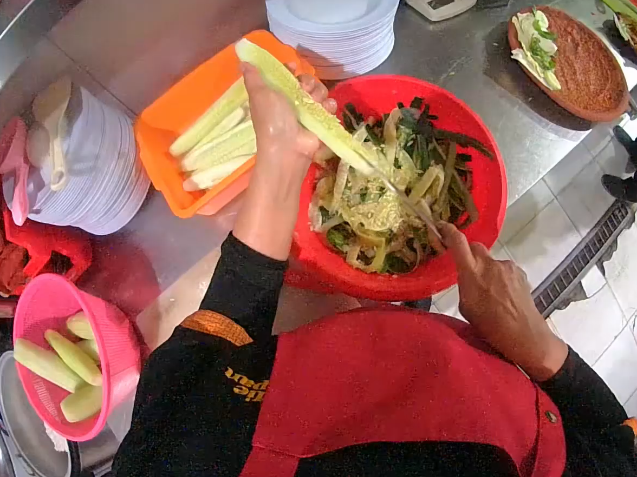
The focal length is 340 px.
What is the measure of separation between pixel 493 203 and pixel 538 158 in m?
0.239

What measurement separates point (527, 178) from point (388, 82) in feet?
1.013

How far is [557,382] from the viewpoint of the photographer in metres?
0.253

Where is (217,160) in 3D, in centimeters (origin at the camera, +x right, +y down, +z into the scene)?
(-17.5, -13.5, 55.1)

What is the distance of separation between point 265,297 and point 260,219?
3.27 inches

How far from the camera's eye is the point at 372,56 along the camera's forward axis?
0.533 meters

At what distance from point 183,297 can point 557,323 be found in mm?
1498

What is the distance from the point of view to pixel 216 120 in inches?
21.82

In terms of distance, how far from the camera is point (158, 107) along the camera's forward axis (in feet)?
1.660

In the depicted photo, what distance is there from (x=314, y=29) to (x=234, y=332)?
47.1 cm

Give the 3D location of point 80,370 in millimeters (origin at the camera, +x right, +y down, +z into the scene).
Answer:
(-416, 223, 436)

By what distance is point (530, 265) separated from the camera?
1.283m

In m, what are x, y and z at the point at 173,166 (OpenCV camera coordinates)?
(-0.256, -0.127, 0.539)

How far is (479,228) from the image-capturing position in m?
0.413

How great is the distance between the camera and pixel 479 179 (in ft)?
1.408

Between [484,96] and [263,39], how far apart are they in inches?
16.76

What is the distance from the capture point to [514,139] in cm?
52.7

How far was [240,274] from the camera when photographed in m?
0.337
